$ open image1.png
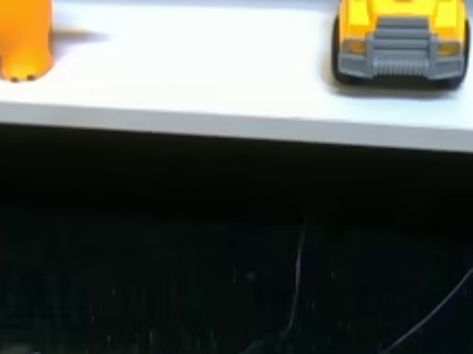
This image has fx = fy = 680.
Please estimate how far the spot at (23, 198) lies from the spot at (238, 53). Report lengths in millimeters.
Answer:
166
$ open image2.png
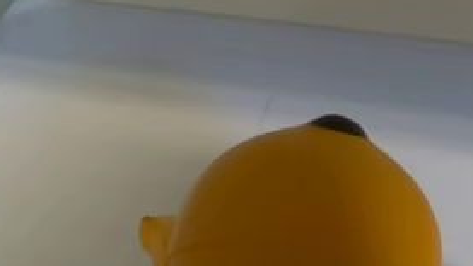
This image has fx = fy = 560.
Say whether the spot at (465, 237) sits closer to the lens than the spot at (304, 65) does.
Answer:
Yes
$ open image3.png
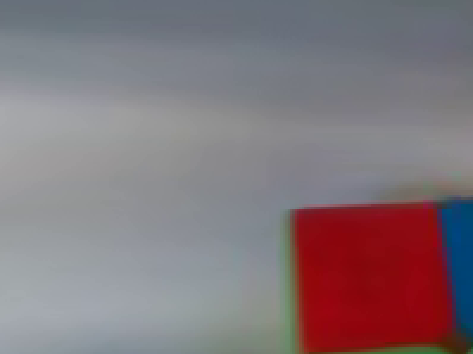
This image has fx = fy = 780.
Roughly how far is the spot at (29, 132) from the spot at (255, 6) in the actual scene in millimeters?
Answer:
69
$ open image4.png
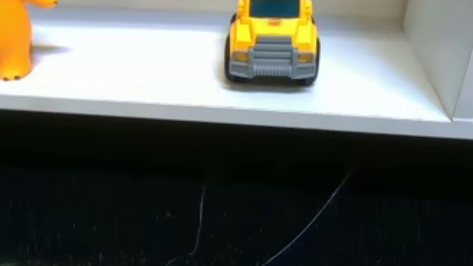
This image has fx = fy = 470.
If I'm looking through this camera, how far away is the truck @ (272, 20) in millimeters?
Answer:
297
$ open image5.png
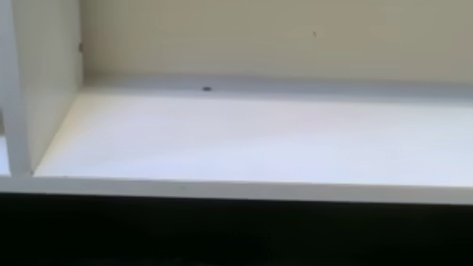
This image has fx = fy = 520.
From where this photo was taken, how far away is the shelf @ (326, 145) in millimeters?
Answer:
374
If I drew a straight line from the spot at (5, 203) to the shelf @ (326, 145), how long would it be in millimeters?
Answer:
271
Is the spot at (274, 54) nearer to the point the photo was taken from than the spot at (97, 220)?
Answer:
No
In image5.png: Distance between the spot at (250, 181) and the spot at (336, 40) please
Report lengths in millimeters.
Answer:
227
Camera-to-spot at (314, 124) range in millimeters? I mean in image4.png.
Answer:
300
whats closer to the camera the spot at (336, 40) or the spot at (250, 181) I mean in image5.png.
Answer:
spot at (250, 181)
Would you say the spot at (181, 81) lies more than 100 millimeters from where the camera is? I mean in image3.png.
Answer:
Yes
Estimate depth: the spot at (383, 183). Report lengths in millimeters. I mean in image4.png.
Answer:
381
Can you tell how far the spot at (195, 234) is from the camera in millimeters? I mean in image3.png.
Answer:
191
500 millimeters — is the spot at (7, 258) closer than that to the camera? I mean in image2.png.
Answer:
Yes
